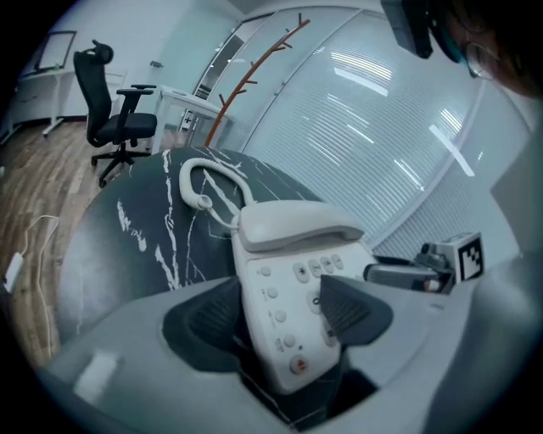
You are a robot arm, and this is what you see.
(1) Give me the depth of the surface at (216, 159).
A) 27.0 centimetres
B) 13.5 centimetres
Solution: A
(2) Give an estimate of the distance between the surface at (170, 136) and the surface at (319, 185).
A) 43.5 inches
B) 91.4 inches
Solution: B
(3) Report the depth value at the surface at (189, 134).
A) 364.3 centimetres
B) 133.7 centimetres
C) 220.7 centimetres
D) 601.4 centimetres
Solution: B
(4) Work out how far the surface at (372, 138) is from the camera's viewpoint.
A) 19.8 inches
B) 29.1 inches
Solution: A
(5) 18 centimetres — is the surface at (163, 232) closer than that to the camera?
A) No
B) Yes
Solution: B
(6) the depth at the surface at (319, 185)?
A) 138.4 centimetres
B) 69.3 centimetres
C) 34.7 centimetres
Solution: B
